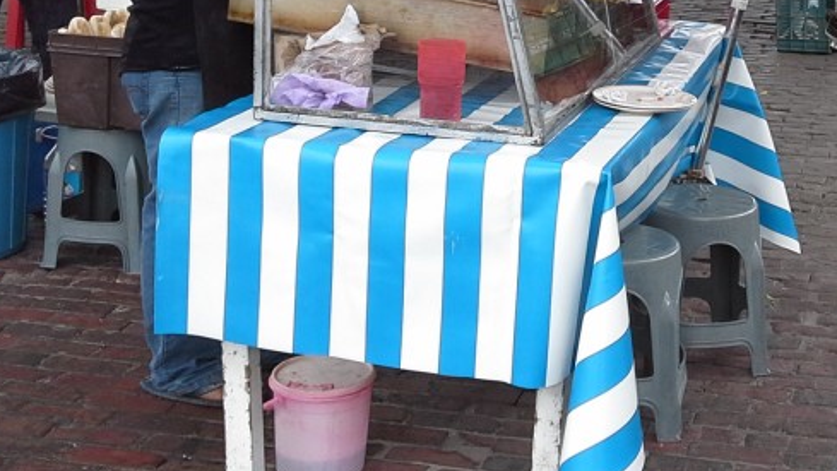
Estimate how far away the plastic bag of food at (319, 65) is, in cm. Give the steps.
Edges: (272, 80), (372, 79)
Physical size ≈ 24.8 cm
Size in the image = sqrt((372 - 272)^2 + (80 - 79)^2) = 100 px
Focal length ≈ 1490 px
Distance from the camera = focal length * physical size / size in the image = 1490 * 24.8 / 100 = 369.5 cm
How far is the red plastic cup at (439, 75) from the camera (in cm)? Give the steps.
Edges: (441, 39), (441, 121)
Physical size ≈ 20.1 cm
Size in the image = 121 - 39 = 82 px
Distance from the camera = focal length * physical size / size in the image = 1490 * 20.1 / 82 = 365.2 cm
